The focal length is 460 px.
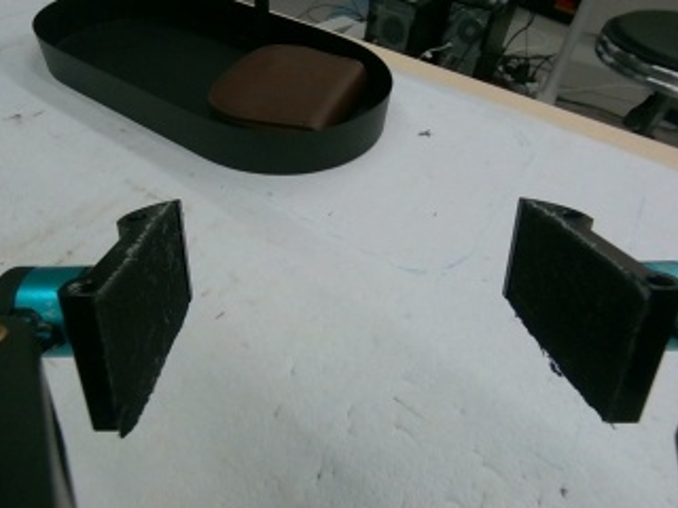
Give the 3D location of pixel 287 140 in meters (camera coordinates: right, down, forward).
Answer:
(-0.030, -0.065, 0.263)

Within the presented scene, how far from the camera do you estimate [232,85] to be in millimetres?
293

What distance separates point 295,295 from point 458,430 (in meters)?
0.090

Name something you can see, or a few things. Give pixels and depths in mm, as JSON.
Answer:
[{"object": "tray", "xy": [308, 159], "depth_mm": 275}]

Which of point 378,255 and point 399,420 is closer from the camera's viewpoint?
point 399,420

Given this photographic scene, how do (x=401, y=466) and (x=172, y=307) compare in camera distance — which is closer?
(x=172, y=307)

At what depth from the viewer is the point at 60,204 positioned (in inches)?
9.56

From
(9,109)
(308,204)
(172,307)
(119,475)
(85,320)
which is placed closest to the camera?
(85,320)

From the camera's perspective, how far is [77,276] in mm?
80

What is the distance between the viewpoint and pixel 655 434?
0.187 meters

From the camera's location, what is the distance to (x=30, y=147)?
276 mm

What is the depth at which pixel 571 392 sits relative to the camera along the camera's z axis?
0.196 meters

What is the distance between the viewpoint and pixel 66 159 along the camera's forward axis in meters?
0.270

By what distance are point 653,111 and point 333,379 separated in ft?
3.172

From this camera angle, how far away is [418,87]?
0.376 meters

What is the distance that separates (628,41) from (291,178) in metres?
0.858

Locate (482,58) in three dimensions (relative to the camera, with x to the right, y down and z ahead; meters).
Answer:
(0.489, -0.674, 1.608)

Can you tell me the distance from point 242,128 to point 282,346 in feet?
0.431
